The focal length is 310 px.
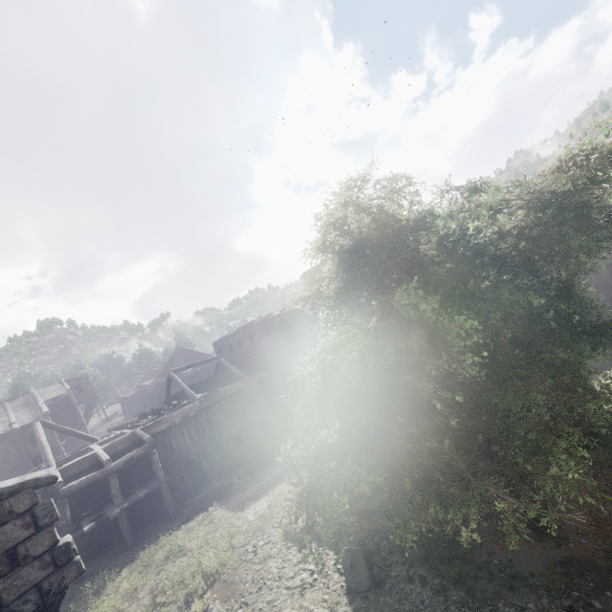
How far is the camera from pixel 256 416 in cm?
2598

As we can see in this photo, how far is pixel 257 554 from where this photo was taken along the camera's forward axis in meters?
12.3

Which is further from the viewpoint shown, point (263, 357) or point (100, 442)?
point (263, 357)

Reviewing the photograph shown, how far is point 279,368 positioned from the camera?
29.6m

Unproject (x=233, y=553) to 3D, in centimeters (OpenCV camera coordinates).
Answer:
(-305, 1046, 1295)

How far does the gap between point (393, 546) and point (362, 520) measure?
199 cm

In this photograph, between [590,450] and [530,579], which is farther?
[590,450]

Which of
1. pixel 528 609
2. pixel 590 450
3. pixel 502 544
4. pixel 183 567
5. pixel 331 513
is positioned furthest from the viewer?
pixel 183 567

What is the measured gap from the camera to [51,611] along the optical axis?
578cm

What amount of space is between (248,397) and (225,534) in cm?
1206

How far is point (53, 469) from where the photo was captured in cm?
658

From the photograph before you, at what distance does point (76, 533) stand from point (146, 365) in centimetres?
5226

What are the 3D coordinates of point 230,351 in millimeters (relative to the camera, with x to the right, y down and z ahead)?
(-8256, 4996, 33656)

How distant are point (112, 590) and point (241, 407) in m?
13.2

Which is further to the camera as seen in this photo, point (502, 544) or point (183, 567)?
point (183, 567)

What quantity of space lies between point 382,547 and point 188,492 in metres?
15.7

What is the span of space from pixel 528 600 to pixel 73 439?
129 feet

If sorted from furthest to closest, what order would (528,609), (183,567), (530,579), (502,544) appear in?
(183,567) > (502,544) > (530,579) > (528,609)

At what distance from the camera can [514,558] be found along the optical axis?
8.45 m

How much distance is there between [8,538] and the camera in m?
5.71

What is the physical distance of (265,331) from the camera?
3005 centimetres

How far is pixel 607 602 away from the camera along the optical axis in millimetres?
6766

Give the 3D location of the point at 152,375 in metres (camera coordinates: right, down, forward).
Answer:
(-26.03, 11.76, 51.91)
